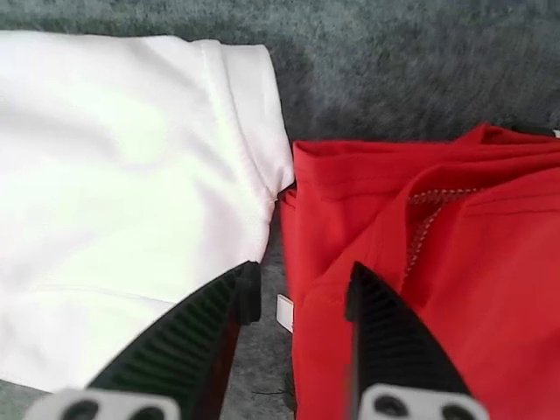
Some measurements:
quick check: pixel (225, 315) or pixel (367, 150) closer to cam? Return JSON.
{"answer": "pixel (225, 315)"}
Estimate how far from the lens pixel (122, 178) is. Measure in mm. Return JSON.
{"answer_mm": 179}
What's the distance from my viewpoint to pixel (140, 107)? Measure in mm. Return JSON.
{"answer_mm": 167}
Find the distance between pixel (471, 260) and pixel (225, 315). Measure in mm. Return JSON.
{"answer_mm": 107}
the depth at pixel (471, 260)? Measure in mm. Return JSON.
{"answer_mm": 160}
Estimate the true distance between pixel (140, 107) and pixel (489, 94). Measure in mm. Return JSON.
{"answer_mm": 152}
Give me the depth of pixel (489, 94). Measure in mm. Return JSON.
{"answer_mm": 176}
